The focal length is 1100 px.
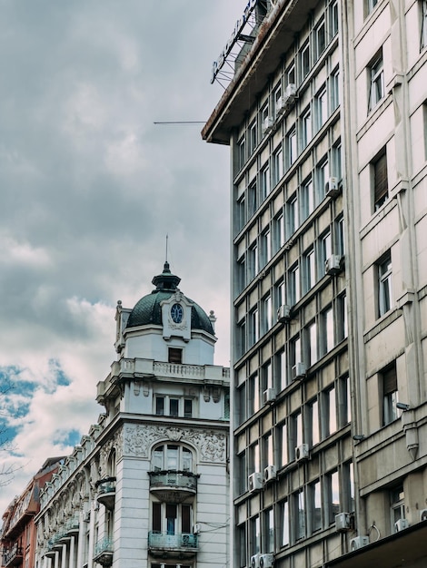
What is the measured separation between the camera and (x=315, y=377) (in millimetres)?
36062

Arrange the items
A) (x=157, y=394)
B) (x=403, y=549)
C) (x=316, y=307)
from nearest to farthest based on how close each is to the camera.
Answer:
1. (x=403, y=549)
2. (x=316, y=307)
3. (x=157, y=394)

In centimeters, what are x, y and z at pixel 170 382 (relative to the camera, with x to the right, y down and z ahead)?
(-252, 577, 6444)

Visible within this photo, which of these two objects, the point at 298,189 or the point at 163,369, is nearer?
the point at 298,189

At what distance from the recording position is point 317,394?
3562 centimetres

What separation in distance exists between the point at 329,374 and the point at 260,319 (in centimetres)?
773

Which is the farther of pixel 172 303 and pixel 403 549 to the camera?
pixel 172 303

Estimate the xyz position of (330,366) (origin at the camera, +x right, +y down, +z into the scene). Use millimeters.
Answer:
(3703, 2608, 34938)

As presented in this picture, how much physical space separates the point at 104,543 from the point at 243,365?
75.5ft

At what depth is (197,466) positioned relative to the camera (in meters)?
63.4

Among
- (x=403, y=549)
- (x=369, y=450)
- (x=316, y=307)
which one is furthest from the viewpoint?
(x=316, y=307)

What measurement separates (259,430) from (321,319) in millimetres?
6506

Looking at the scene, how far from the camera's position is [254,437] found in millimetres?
41281

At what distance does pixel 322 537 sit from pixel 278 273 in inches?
429

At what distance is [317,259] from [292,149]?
5769 mm

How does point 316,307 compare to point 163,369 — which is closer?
point 316,307

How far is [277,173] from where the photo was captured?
4241cm

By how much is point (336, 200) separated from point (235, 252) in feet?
35.7

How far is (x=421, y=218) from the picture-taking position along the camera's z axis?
2969 cm

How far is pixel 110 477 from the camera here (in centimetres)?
6319

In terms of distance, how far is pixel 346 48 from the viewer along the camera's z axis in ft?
119

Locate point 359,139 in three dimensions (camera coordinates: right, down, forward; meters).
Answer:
(4.56, -4.53, 34.47)

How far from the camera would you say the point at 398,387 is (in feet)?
97.5
